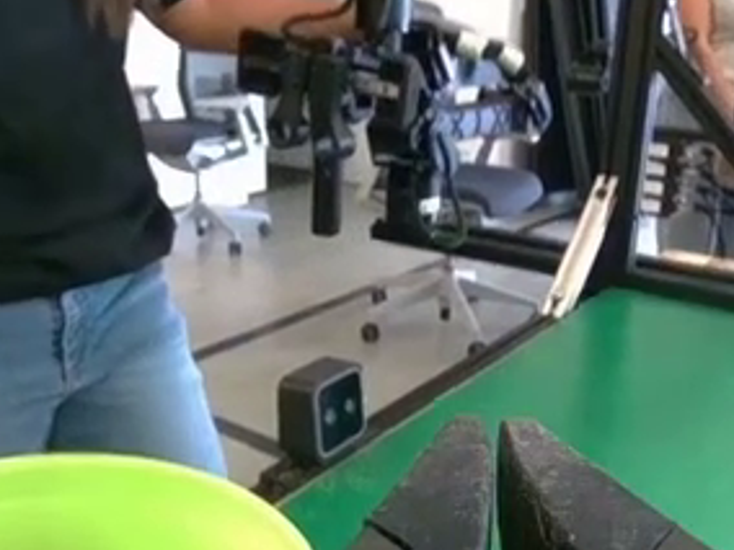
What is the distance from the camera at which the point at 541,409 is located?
0.53 m

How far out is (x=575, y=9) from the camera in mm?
3452

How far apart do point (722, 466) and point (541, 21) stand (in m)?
3.33

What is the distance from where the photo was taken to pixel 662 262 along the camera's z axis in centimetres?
82.9

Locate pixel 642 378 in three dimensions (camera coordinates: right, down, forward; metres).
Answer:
(0.197, 0.074, 0.585)

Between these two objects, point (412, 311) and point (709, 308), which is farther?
point (412, 311)

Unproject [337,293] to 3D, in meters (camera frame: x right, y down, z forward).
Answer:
(-0.111, 0.076, 3.397)

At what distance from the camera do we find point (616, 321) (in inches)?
27.86

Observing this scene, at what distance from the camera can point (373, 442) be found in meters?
0.48

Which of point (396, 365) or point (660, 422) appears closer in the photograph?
point (660, 422)

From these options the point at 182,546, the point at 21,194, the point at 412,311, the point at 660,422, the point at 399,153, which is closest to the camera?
the point at 182,546

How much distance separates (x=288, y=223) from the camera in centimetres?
441.9

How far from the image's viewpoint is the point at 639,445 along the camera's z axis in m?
0.48

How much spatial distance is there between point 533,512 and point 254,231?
4068mm

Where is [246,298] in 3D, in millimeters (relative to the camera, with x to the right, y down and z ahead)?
(-457, 94, 3307)

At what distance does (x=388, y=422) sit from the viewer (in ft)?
1.69

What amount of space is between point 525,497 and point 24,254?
0.54 metres

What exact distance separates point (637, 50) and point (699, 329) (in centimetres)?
25.4

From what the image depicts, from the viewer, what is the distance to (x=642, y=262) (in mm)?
835

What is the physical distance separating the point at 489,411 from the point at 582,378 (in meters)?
0.09

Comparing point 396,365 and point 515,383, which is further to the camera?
point 396,365

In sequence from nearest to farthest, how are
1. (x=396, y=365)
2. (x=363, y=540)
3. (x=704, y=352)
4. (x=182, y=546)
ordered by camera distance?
(x=363, y=540) < (x=182, y=546) < (x=704, y=352) < (x=396, y=365)

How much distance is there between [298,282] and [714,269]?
2.76m
